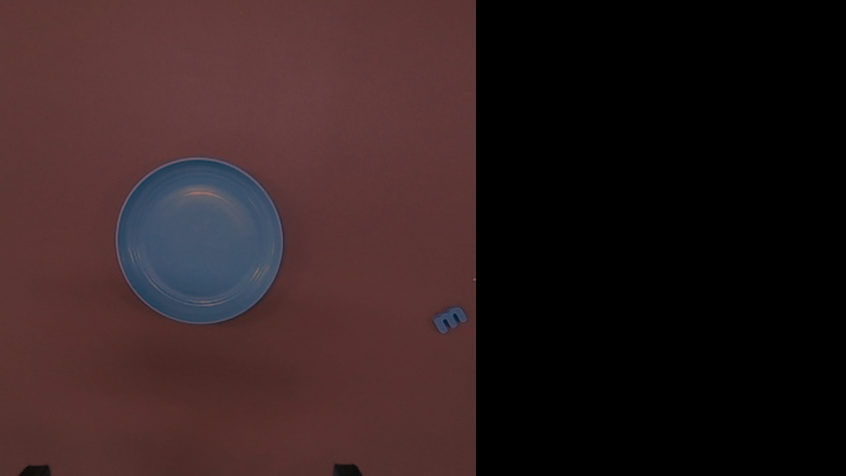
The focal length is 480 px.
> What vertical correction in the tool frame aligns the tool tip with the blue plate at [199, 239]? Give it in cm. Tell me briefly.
9.2 cm up relative to the gripper axis.
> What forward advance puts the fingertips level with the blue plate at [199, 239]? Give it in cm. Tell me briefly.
About 42.5 cm along the axis.
